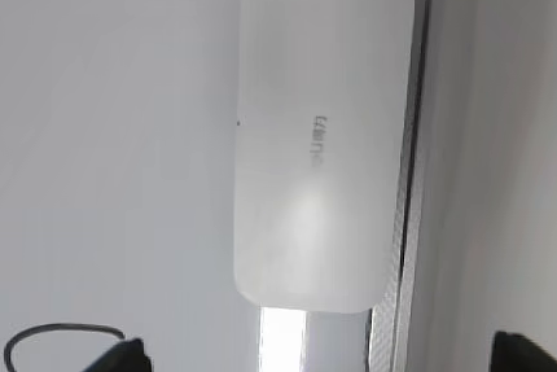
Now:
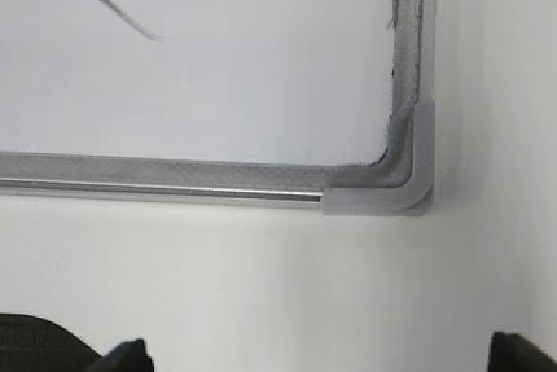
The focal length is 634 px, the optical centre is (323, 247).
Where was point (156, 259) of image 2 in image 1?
out of view
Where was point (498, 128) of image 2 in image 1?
out of view
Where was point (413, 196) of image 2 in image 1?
out of view
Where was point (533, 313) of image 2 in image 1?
out of view
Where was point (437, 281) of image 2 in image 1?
out of view
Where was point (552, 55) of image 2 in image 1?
out of view
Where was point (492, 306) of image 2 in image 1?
out of view
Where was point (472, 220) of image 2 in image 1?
out of view
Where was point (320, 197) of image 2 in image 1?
out of view
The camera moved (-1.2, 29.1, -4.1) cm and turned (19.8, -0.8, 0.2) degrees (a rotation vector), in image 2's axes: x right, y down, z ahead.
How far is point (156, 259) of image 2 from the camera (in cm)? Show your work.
Same point in image 1: out of view, so can't triangulate
Depth by eye ≈ 28.2 cm
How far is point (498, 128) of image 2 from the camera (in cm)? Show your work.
Same point in image 1: out of view, so can't triangulate
Depth by eye ≈ 27.9 cm
